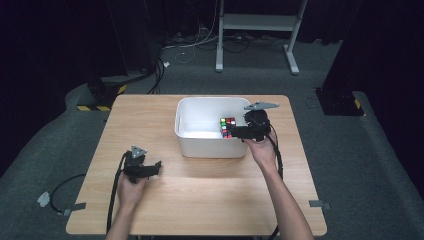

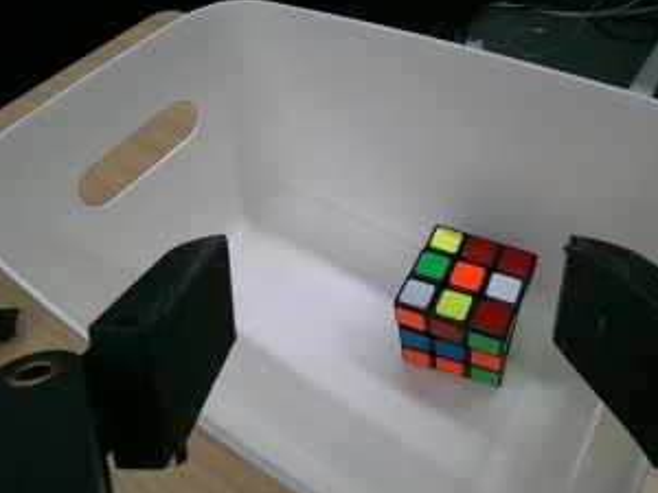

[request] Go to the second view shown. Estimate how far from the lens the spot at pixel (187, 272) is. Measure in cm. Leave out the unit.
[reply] 8.2
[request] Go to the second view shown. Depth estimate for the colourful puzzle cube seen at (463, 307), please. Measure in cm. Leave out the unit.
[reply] 22.5
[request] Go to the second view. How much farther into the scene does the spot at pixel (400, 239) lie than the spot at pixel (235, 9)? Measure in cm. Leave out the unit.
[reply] 6.0
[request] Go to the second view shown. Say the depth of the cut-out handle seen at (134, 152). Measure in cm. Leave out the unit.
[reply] 43.2
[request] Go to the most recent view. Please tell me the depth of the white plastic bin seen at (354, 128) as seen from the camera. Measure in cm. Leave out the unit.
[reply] 28.4
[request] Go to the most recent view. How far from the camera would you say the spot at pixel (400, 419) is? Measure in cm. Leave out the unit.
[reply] 25.5
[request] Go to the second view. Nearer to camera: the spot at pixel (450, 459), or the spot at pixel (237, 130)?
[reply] spot at pixel (450, 459)
